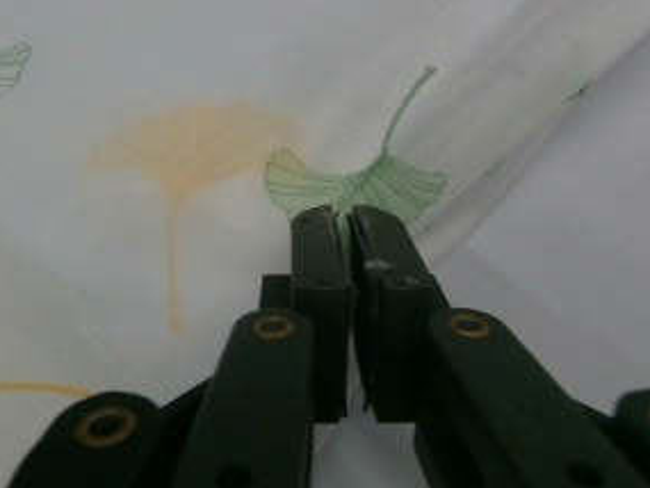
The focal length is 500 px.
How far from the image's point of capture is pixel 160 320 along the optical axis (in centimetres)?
10.4

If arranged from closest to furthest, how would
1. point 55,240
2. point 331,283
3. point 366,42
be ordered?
point 331,283
point 55,240
point 366,42

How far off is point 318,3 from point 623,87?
0.09 m

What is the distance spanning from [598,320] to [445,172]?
46mm

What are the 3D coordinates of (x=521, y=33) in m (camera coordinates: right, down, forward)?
(0.054, -0.058, 0.135)

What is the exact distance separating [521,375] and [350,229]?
0.144 feet

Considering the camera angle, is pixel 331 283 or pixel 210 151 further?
pixel 210 151

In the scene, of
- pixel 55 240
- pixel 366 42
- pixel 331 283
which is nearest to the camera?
pixel 331 283

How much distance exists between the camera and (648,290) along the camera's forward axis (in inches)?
4.29

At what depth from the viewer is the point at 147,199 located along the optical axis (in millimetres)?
120

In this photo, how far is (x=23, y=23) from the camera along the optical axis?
0.14m

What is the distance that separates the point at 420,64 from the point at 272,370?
0.325ft

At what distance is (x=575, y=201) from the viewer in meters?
0.12

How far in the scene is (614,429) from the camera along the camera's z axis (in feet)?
0.20

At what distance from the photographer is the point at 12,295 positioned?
0.11 m

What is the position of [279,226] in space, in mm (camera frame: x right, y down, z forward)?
(-10, -4, 113)

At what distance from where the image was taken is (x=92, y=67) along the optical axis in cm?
13.7

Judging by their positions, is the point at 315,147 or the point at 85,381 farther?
the point at 315,147

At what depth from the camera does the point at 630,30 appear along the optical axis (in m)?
0.14

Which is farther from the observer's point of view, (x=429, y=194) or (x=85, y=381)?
(x=429, y=194)

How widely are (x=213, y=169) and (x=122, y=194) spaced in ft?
0.08

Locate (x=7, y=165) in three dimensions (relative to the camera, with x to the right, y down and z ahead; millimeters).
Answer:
(-82, -20, 125)

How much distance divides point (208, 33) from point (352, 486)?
0.12m
